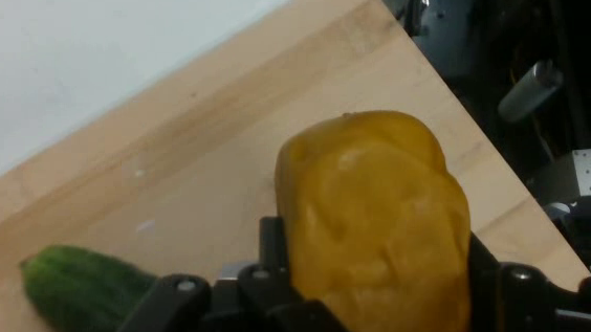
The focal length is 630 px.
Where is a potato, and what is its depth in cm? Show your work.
Location: (376, 224)
Endpoints: (286, 235), (469, 225)
Apparent size = √((469 − 286)² + (235 − 225)²) = 183 px
Real size ≈ 4.4 cm
Depth = focal length × real size / apparent size = 630 × 4.4 / 183 = 15.1 cm
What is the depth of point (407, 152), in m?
0.160
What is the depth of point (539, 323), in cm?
11.1
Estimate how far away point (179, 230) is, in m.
0.294
